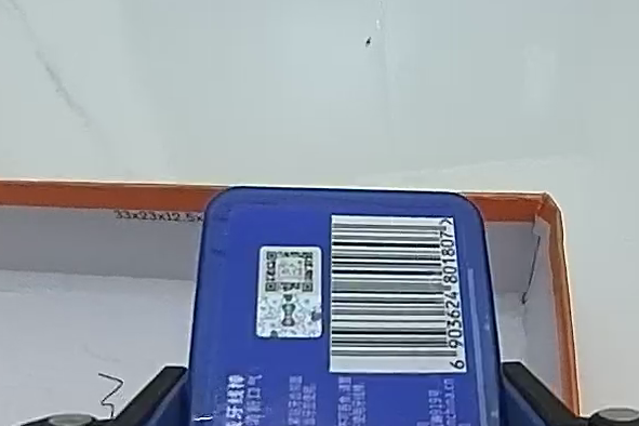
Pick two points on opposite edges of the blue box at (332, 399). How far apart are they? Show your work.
Physical size ≈ 4.9 cm
Endpoints: (188, 396), (500, 404)
Size in the image = sqrt((500 - 188)^2 + (404 - 396)^2) = 312 px
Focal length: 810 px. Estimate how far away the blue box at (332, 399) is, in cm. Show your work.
Distance = focal length * physical size / size in the image = 810 * 4.9 / 312 = 12.7 cm
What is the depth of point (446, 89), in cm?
33.2
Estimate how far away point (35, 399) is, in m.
0.25
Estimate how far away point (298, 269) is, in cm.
13.9
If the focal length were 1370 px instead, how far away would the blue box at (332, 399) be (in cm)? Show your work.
Distance = focal length * physical size / size in the image = 1370 * 4.9 / 312 = 21.5 cm
